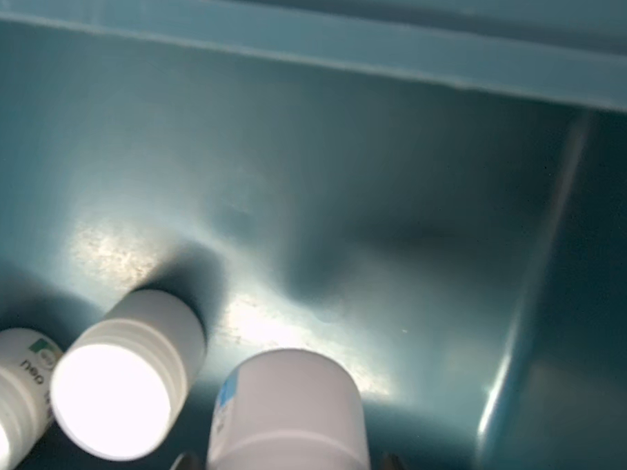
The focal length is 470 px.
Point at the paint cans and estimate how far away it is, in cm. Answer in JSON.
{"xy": [119, 391], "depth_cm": 12.6}
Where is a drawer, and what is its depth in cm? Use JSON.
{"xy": [333, 248], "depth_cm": 14.3}
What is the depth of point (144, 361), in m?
0.124
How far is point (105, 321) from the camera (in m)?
0.133
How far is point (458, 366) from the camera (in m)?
0.147
